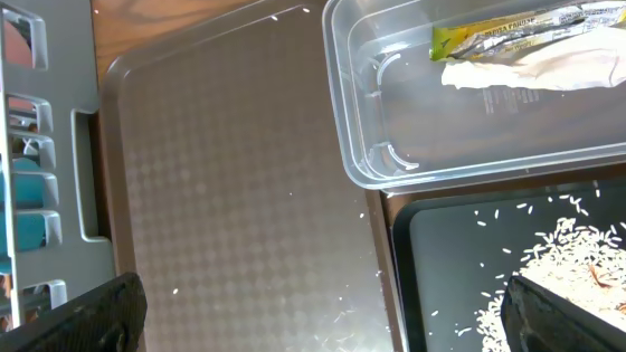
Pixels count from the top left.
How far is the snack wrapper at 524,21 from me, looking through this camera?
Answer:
0.246 meters
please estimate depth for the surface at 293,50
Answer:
0.353 meters
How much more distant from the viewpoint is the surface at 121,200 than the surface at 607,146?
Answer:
0.161 meters
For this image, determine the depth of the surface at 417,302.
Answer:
0.305 meters
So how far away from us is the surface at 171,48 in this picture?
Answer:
0.403 meters
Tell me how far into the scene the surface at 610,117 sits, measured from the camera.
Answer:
0.260 meters
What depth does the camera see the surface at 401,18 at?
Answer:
0.274 meters
